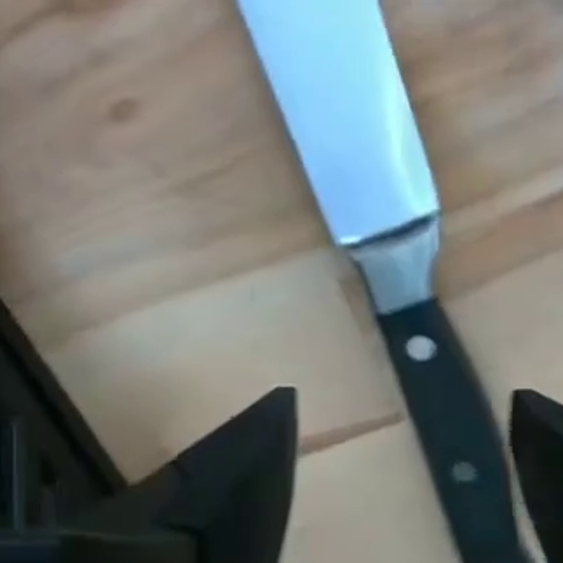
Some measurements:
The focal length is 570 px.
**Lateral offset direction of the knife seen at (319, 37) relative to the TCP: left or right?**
Left

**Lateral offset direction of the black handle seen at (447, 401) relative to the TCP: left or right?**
Right

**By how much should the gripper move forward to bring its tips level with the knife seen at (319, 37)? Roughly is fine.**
4 centimetres

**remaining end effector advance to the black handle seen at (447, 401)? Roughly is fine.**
4 centimetres

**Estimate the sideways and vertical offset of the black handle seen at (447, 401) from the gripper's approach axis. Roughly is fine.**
2 centimetres right, then 2 centimetres down

